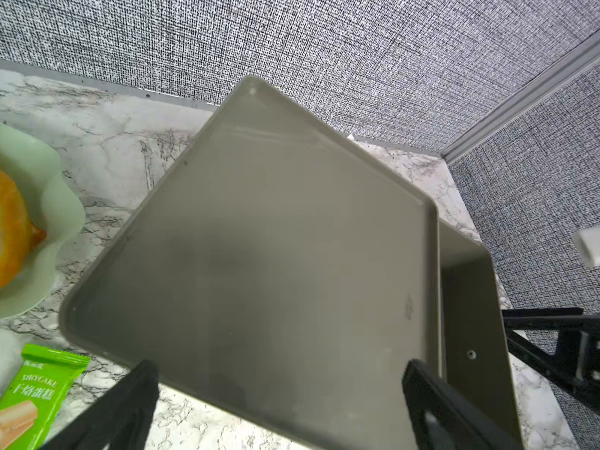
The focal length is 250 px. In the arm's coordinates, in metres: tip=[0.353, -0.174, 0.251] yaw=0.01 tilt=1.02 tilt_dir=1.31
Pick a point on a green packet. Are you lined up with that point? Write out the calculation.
Green packet: pixel (17, 425)
Going straight down, the gripper lands at: (238, 369)
Error right in the picture ≈ -0.136 m
Error up in the picture ≈ -0.039 m
Picture right, in the arm's axes = (cos(yaw), sin(yaw)) = (cos(0.01), sin(0.01)) = (1.000, 0.010)
Picture up, in the arm's axes = (-sin(yaw), cos(yaw)) = (-0.010, 1.000)
Move = error right × picture right + error up × picture up = -0.136 × (1.000, 0.010) + (-0.039) × (-0.010, 1.000) = (-0.136, -0.040) m
New position = tip + move = (0.353, -0.174) + (-0.136, -0.040) = (0.217, -0.214) m
Distance to move = √((-0.136)² + (-0.040)²) = 0.142 m
Lined up (within 0.02 m)? 0.142 ≥ 0.02, so no
